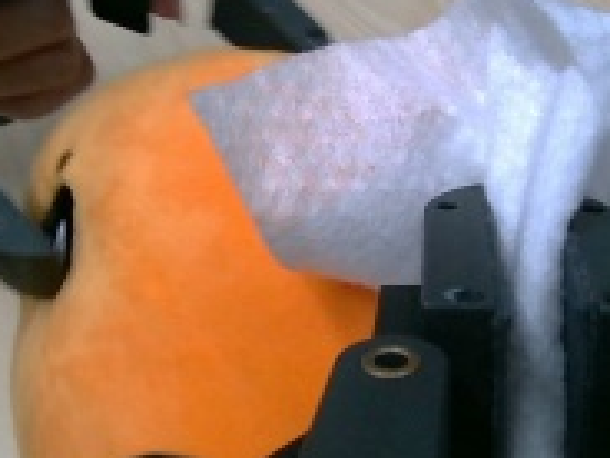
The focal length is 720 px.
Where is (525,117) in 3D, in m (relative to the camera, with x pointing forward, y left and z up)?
(0.102, -0.032, 0.016)

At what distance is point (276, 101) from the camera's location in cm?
11.8

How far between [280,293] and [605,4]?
0.894 ft

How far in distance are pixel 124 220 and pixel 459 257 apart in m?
0.07

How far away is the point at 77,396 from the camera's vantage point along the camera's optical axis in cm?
11.0

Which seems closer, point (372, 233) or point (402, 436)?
point (402, 436)

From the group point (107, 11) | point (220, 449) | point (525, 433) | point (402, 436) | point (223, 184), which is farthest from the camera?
point (107, 11)

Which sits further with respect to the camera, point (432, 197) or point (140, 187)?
point (140, 187)

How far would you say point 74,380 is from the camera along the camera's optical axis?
112 millimetres

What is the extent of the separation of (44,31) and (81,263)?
10.0 cm

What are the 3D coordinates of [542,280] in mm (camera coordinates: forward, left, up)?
(85, -29, -6)

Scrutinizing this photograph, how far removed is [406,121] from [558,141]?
2.5 cm

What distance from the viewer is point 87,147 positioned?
0.496ft

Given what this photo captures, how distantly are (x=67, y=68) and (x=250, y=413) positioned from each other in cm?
15.6

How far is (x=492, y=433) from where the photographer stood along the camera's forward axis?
0.07 m

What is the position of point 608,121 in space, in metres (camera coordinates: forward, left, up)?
(0.099, -0.044, 0.016)

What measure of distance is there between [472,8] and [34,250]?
89mm

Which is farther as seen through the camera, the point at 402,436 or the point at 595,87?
the point at 595,87

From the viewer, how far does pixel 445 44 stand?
12.0cm

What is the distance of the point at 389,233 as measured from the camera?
10.3 centimetres

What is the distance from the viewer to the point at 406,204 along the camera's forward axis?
0.341 ft

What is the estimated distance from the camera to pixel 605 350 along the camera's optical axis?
0.229ft

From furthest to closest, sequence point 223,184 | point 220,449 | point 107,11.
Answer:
1. point 107,11
2. point 223,184
3. point 220,449
